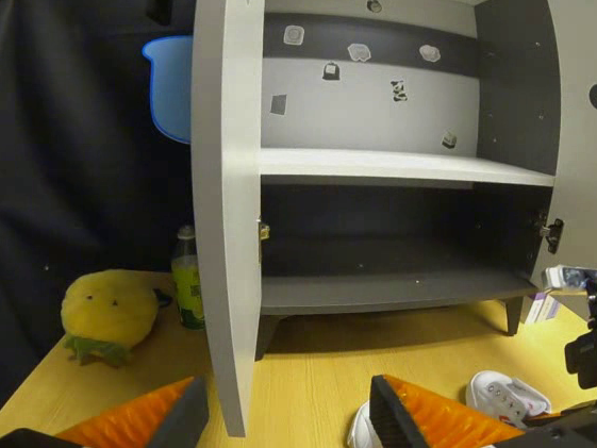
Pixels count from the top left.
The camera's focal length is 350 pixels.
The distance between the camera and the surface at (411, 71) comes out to 612 millimetres.
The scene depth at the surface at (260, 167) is 382 millimetres.
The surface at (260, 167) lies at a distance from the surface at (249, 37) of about 187 millimetres.
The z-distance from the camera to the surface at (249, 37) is 215 millimetres.
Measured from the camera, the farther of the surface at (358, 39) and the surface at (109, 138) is the surface at (109, 138).
